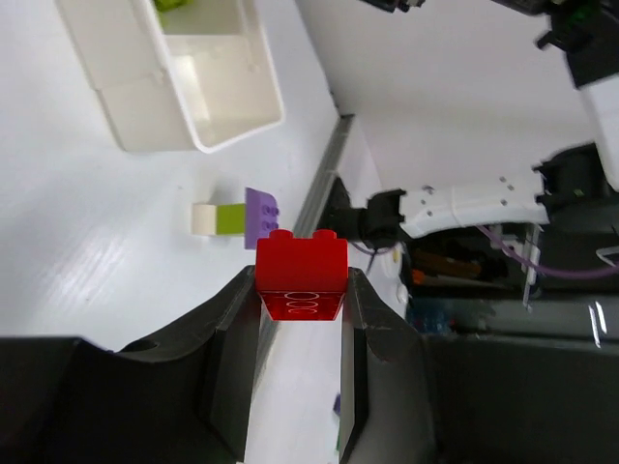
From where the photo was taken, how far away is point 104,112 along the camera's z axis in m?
0.314

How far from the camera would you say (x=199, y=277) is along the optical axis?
0.404m

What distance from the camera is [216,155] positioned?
436 mm

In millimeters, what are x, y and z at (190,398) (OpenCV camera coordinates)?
(-22, 30, 70)

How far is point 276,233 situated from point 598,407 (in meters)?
0.111

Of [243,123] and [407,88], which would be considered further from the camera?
[407,88]

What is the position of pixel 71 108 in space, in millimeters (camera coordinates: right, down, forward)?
(-184, -98, 290)

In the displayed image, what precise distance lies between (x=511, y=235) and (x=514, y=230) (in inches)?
0.68

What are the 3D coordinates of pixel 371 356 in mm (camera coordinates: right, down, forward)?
(11, 22, 68)

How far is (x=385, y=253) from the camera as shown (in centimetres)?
96.2

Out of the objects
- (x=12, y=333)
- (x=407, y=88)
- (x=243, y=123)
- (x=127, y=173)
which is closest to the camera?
(x=12, y=333)

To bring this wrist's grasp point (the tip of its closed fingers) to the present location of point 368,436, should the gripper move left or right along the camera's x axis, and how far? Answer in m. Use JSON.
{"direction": "right", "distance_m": 0.017}

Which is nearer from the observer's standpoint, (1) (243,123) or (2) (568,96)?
(1) (243,123)

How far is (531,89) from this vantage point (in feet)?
2.257

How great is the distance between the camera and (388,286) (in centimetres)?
100.4

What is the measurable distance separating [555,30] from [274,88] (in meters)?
0.237

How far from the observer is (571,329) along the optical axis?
13.590 ft

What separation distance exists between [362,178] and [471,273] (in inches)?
152.10

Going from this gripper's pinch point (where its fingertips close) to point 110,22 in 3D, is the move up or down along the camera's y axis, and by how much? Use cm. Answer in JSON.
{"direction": "up", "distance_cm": 16.7}

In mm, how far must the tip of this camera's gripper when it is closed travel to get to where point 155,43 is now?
204

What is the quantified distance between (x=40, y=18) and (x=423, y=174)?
78.6 cm

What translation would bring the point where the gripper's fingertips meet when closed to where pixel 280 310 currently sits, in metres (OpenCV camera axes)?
(-0.006, 0.014, 0.007)

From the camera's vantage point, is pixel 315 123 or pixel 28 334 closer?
pixel 28 334

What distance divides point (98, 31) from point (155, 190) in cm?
13.6

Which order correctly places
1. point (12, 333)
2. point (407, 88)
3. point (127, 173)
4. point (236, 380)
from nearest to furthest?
point (236, 380), point (12, 333), point (127, 173), point (407, 88)

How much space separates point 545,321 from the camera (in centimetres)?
422.5

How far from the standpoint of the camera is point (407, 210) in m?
0.586
